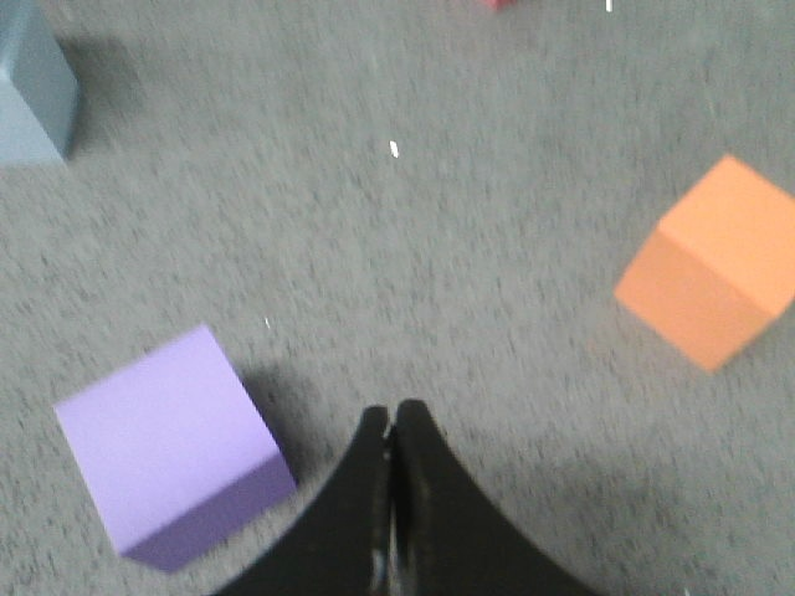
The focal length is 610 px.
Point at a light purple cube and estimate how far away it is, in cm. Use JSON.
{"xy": [168, 441], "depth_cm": 22.1}
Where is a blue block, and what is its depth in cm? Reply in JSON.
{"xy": [30, 88], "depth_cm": 32.4}
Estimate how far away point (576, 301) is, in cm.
32.3
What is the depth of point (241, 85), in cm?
39.2
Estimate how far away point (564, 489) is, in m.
0.276
